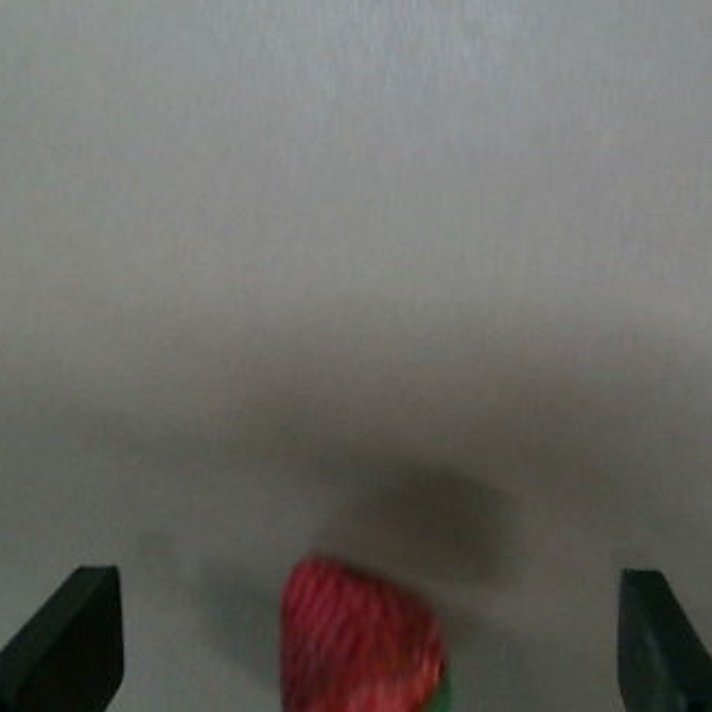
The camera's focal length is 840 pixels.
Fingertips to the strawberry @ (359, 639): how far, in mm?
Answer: 10 millimetres.
